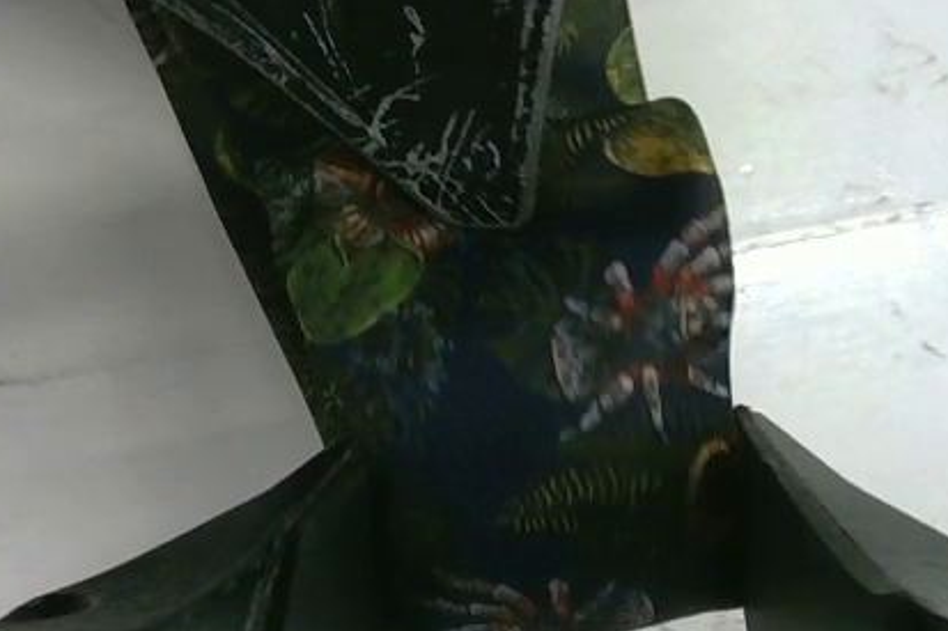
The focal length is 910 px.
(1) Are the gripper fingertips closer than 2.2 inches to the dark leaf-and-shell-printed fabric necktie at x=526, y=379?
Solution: yes
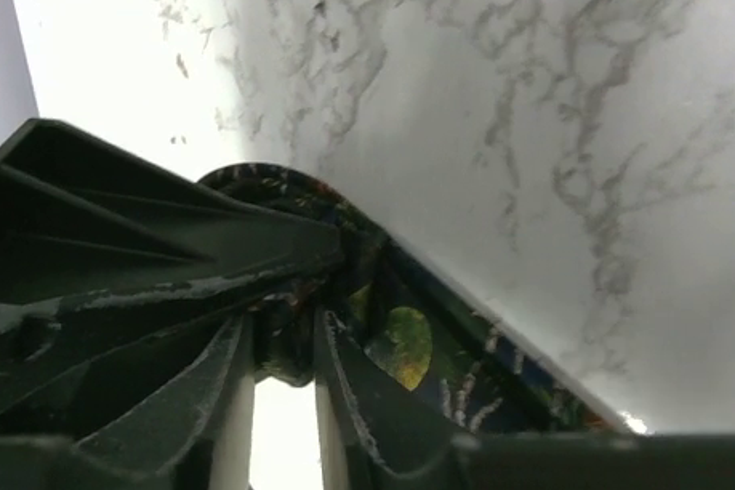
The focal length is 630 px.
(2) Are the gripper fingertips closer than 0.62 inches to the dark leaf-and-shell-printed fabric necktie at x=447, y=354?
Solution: no
